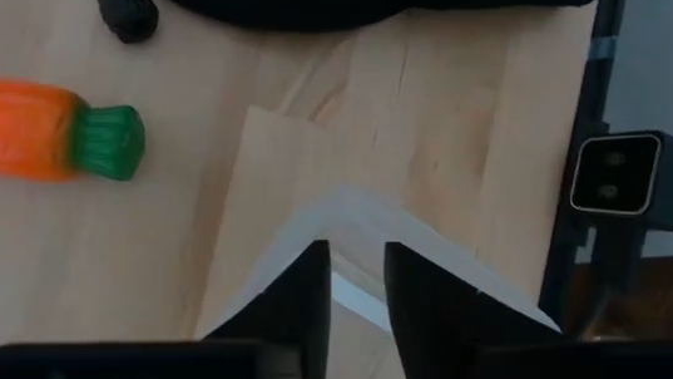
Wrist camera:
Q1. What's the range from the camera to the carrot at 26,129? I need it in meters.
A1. Depth: 0.141 meters.

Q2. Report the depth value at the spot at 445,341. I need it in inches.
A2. About 2.7 inches from the camera.

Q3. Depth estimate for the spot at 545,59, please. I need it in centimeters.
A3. Looks like 25.3 centimeters.

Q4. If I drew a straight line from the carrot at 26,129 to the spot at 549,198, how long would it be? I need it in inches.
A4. Around 10.6 inches.

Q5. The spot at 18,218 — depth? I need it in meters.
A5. 0.169 meters, roughly.

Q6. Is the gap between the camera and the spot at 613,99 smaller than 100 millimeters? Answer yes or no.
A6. no

